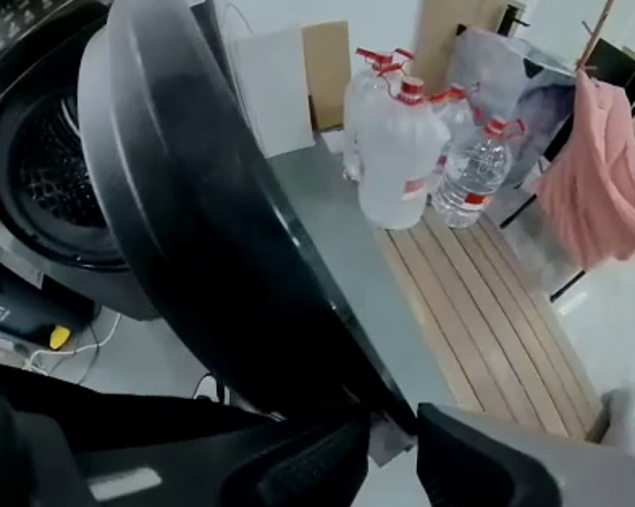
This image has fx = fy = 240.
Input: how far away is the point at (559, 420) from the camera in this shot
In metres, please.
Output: 0.477m.
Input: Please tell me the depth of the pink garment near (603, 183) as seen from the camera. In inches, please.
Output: 19.5in.
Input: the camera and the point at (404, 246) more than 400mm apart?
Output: Yes.
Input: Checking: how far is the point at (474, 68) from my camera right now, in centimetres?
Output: 86.0cm.
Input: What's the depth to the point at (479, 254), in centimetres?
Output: 91.1cm.
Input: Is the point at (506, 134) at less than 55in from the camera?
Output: Yes.
